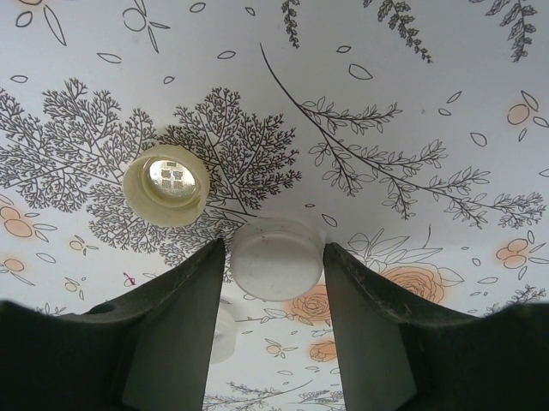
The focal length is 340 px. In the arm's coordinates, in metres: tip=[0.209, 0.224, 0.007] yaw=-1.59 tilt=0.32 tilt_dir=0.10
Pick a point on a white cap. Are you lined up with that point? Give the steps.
White cap: at (276, 260)
Spot straight below the gripper: (272, 247)
Gap right in the image ≈ 0.002 m
Gap up in the image ≈ 0.000 m
Image right, in the arm's axes = (cos(yaw), sin(yaw)) = (cos(-1.59), sin(-1.59)) = (-0.019, -1.000)
Image up, in the arm's axes = (-sin(yaw), cos(yaw)) = (1.000, -0.019)
Move = gap right * image right + gap up * image up = 0.002 * (-0.019, -1.000) + 0.000 * (1.000, -0.019) = (0.000, -0.002) m
Target = tip + move = (0.209, 0.224) + (0.000, -0.002) = (0.209, 0.222) m
Length of the move = sqrt(0.000^2 + (-0.002)^2) = 0.002 m
Lined up (within 0.02 m)? 0.002 < 0.02, so yes
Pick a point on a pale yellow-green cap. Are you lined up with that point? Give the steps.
Pale yellow-green cap: at (165, 184)
Spot straight below the gripper: (272, 247)
Gap right in the image ≈ -0.042 m
Gap up in the image ≈ 0.031 m
Image right, in the arm's axes = (cos(yaw), sin(yaw)) = (cos(-1.59), sin(-1.59)) = (-0.019, -1.000)
Image up, in the arm's axes = (-sin(yaw), cos(yaw)) = (1.000, -0.019)
Move = gap right * image right + gap up * image up = -0.042 * (-0.019, -1.000) + 0.031 * (1.000, -0.019) = (0.032, 0.041) m
Target = tip + move = (0.209, 0.224) + (0.032, 0.041) = (0.241, 0.265) m
Length of the move = sqrt(0.032^2 + 0.041^2) = 0.052 m
Lined up (within 0.02 m)? 0.052 >= 0.02, so no
